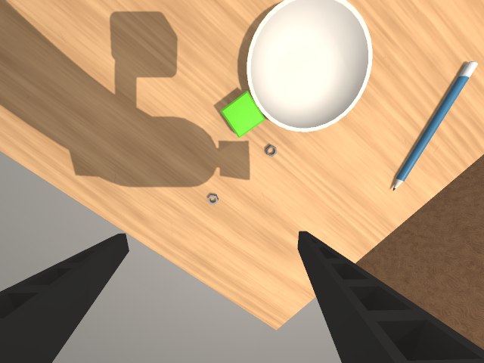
**Should the hand be moved left or right to match up with the nut near x=211, y=201?**
Left.

**Relative move from jaws to the cube? Measure in cm.**
Right by 1.9 centimeters, up by 7.2 centimeters and forward by 6.6 centimeters.

**Sideways adjustment for the bowl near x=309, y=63? Measure in cm.**
Right by 7.6 centimeters.

**What is the depth gap between the gripper fingertips and the bowl, along the approach direction only? Measure in cm.**
~8.7 centimeters.

